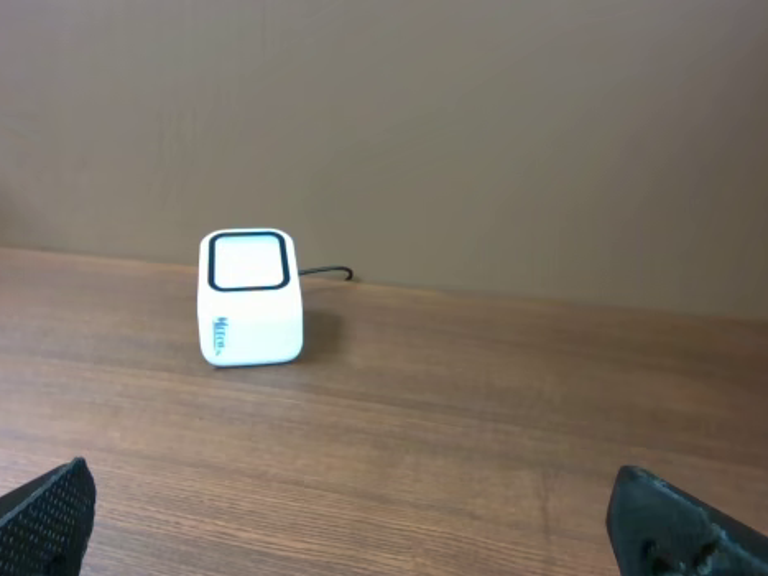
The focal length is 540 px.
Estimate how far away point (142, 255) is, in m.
0.689
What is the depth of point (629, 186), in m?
0.548
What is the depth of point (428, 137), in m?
0.562
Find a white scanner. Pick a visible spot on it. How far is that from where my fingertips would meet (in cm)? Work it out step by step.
Where the fingertips would meet: pixel (350, 491), depth ≈ 9.5 cm
White scanner: pixel (249, 295), depth ≈ 46.0 cm
Ahead = object depth - fingertip depth = 46.0 - 9.5 = 36.5 cm
Right of the fingertips ≈ -8.8 cm
Down from the fingertips ≈ -3.4 cm
Distance = √(ahead² + right² + down²) = √(36.5² + (-8.8)² + (-3.4)²) = 37.7 cm
